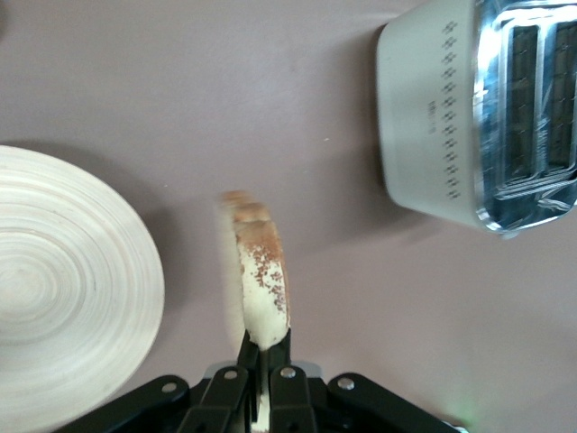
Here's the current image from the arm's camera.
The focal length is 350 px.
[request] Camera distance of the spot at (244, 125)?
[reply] about 419 mm
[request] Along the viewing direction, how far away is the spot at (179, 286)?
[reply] about 433 mm
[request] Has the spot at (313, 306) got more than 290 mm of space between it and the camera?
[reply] yes
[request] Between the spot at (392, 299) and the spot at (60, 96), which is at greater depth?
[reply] the spot at (392, 299)
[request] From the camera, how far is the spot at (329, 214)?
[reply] about 479 mm
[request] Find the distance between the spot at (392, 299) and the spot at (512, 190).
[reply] about 265 mm
